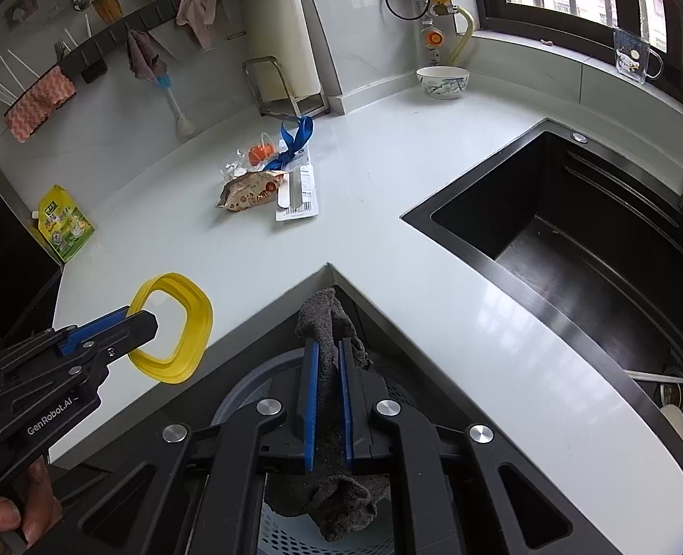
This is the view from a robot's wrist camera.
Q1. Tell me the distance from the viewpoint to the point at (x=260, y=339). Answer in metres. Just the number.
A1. 0.313

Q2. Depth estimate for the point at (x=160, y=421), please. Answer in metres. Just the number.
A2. 0.288

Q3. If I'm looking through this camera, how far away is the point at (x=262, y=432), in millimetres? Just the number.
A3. 69

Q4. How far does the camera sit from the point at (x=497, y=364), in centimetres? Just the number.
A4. 20.2

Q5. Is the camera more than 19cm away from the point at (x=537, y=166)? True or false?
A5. true

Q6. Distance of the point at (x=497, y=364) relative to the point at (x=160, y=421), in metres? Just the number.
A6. 0.371

